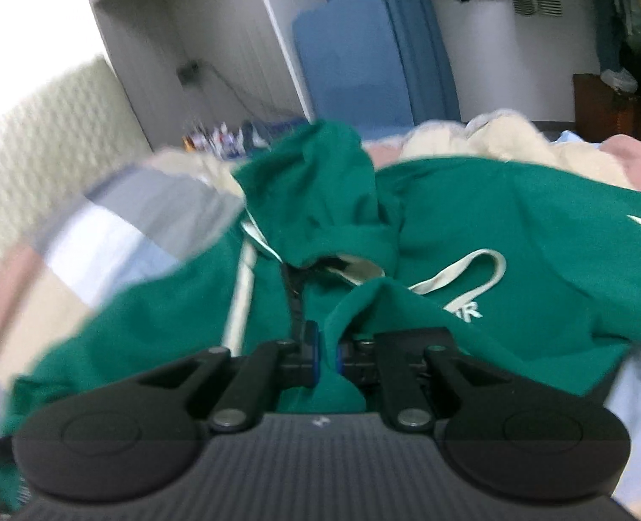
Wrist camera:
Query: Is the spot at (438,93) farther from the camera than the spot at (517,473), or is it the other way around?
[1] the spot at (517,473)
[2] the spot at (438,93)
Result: 2
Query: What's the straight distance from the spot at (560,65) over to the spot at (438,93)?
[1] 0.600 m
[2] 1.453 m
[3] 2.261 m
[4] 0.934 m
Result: 4
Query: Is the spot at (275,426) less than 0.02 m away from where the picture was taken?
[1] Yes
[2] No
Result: 2
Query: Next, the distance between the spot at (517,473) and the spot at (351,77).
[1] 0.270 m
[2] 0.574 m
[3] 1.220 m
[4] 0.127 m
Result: 3
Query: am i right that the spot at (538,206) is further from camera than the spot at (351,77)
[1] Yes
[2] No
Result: 2
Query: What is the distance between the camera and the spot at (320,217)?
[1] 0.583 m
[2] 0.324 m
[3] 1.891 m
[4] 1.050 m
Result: 2
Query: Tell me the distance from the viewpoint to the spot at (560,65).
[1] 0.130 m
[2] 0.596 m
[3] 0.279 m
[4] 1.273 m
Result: 4
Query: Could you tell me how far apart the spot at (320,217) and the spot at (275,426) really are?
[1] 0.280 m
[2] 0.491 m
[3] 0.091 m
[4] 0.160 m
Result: 1
